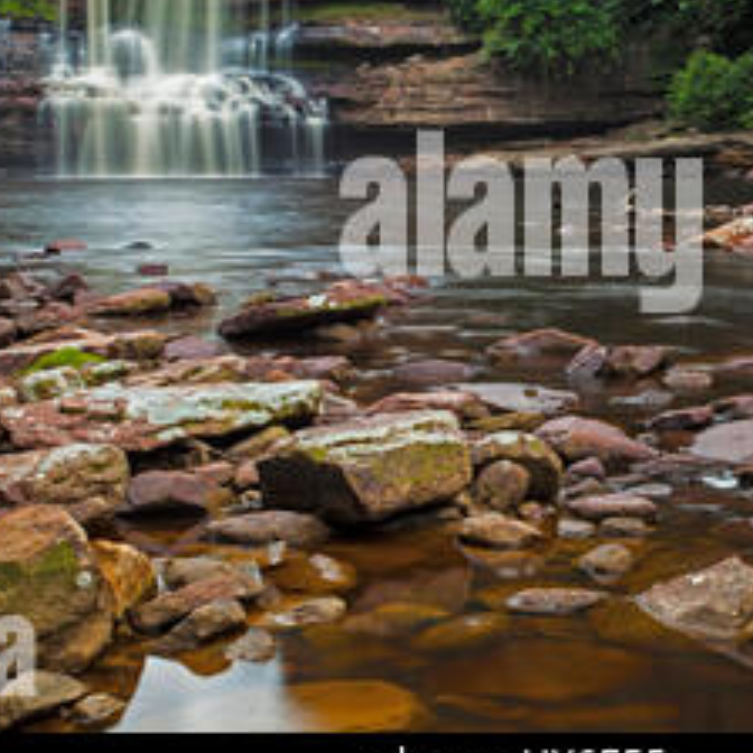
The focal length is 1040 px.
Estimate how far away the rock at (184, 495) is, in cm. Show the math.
Edges: (124, 492), (231, 493)
Actual size ≈ 35.7 cm
Size in pixels = √((231 − 124)² + (493 − 492)²) = 107 px
Distance = focal length × actual size / size in pixels = 1040 × 35.7 / 107 = 347.0 cm
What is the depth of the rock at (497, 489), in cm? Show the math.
Edges: (472, 486), (529, 486)
Actual size ≈ 19.1 cm
Size in pixels = 529 − 472 = 57 px
Distance = focal length × actual size / size in pixels = 1040 × 19.1 / 57 = 348.5 cm
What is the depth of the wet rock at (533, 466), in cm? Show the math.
Edges: (472, 440), (562, 482)
Actual size ≈ 33.7 cm
Size in pixels = √((562 − 472)² + (482 − 440)²) = 99 px
Distance = focal length × actual size / size in pixels = 1040 × 33.7 / 99 = 354.0 cm
